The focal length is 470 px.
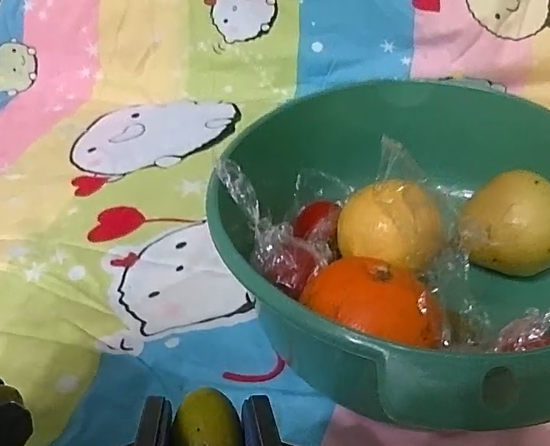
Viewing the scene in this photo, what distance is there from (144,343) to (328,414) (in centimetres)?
10.2

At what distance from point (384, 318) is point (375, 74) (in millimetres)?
357

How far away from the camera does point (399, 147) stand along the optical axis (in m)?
0.29

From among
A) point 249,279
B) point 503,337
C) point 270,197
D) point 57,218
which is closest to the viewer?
point 249,279

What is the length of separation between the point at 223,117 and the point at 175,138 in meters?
0.05

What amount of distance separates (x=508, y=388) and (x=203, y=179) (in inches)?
11.01

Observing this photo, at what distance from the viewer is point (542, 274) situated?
235 millimetres

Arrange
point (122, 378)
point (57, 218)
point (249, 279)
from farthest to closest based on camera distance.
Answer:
point (57, 218) → point (122, 378) → point (249, 279)

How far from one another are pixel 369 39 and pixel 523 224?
0.994 feet

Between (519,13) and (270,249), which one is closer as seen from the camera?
(270,249)

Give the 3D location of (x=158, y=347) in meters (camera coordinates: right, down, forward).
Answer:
(-0.058, 0.063, 0.227)

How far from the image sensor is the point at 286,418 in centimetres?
19.3

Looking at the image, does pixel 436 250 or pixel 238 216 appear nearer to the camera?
pixel 238 216

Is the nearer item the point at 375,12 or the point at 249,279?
the point at 249,279

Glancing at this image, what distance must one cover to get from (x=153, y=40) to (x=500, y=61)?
37.7 cm

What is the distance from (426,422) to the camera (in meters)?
0.12

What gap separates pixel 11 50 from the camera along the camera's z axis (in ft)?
1.82

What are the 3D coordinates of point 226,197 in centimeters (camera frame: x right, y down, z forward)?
(-2.1, -1.1, 20.6)

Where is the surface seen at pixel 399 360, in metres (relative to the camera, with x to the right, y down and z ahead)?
(0.036, 0.037, 0.126)

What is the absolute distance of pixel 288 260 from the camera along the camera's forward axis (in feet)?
0.68

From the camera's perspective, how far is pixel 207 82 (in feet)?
1.69

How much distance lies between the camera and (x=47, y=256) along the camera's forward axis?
0.30m

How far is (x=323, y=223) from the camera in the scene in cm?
25.5
